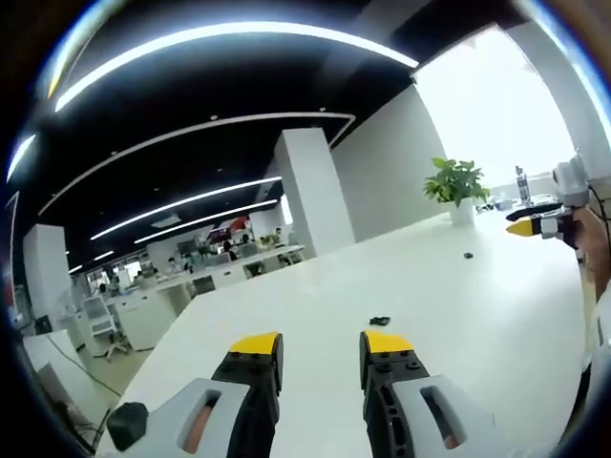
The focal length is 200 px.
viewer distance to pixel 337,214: 3.58 m
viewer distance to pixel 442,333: 0.23 m
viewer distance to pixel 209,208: 4.90 m
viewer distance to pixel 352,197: 4.14 m
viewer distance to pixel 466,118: 1.72 m
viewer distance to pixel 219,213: 5.03 m
